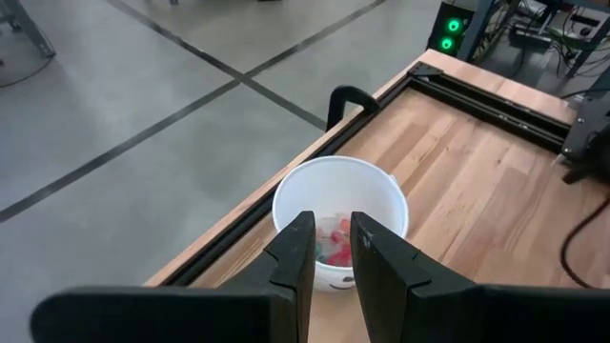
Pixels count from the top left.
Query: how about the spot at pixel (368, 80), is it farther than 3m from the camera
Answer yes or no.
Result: No.
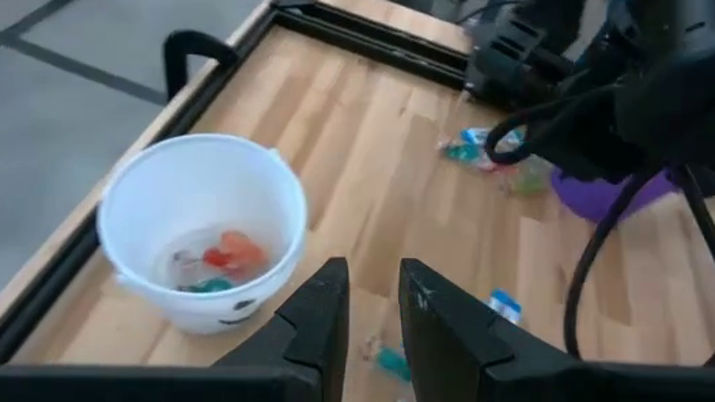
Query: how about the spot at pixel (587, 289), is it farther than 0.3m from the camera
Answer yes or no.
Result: Yes.
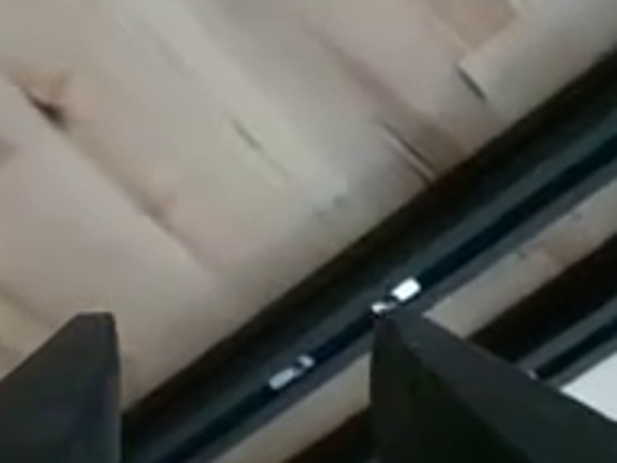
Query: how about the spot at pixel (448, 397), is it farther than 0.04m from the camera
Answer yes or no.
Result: Yes.
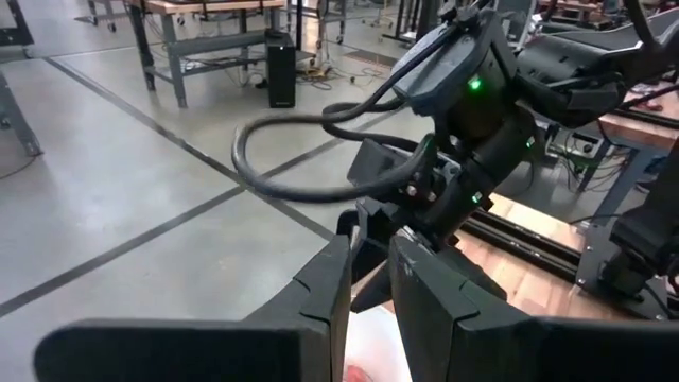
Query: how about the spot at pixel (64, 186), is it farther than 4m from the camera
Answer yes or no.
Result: No.
